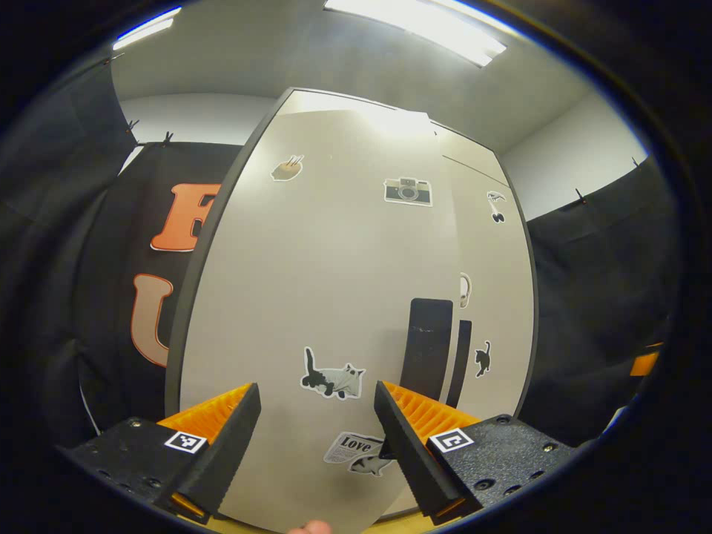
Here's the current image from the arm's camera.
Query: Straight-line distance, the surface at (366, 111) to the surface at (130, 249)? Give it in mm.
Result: 798 mm
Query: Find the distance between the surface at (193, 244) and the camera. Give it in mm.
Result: 589 mm
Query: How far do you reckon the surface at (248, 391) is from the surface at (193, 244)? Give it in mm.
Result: 655 mm
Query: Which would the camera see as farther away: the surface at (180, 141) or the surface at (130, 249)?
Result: the surface at (180, 141)
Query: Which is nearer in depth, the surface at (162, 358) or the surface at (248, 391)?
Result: the surface at (248, 391)
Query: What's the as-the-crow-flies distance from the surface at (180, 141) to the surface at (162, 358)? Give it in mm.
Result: 1022 mm
